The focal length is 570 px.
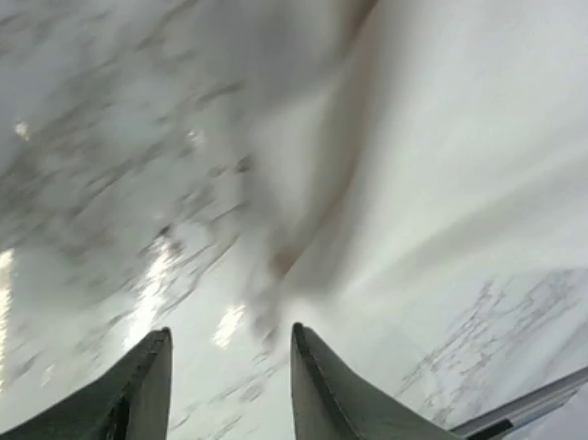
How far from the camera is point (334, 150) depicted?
16.5cm

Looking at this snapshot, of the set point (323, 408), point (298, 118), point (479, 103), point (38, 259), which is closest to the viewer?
point (323, 408)

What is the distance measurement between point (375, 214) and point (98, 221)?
9.8 cm

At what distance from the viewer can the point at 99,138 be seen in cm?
11.7

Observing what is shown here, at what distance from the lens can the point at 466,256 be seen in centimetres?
25.5

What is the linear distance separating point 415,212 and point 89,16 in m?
0.138

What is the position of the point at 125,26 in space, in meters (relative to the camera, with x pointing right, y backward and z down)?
(-0.031, -0.106, -0.036)

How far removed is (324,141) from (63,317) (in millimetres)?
85

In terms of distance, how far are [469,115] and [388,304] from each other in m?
0.097

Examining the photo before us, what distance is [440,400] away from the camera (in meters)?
0.423

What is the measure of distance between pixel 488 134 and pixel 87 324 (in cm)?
14.3

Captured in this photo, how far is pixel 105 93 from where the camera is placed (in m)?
0.112

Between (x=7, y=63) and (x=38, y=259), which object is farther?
(x=38, y=259)

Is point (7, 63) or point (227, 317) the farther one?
point (227, 317)

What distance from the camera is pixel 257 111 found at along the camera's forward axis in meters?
0.138

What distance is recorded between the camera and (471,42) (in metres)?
0.164

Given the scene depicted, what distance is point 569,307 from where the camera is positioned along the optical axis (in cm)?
44.9

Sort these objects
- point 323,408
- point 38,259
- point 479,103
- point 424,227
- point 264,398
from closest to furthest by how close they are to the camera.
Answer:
point 323,408, point 38,259, point 479,103, point 424,227, point 264,398

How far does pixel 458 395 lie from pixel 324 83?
0.364m

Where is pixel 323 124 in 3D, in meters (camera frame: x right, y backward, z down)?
(0.007, -0.154, -0.025)

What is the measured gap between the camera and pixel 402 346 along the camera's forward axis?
30.2cm

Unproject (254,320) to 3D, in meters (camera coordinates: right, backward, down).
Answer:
(-0.014, -0.199, 0.036)
